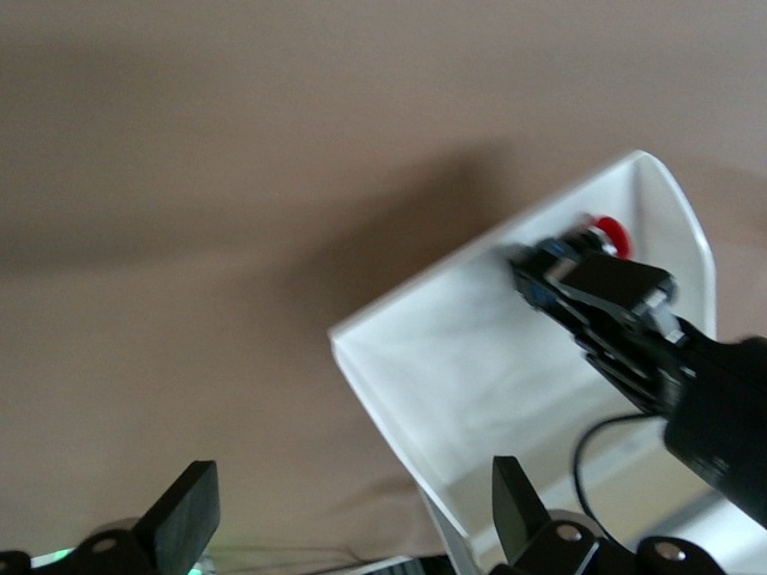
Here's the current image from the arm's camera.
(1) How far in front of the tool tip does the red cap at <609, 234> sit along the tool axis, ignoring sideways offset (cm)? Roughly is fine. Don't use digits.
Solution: twenty centimetres
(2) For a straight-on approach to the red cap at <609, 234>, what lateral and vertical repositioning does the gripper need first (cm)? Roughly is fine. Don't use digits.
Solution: eighteen centimetres to the right, nine centimetres up
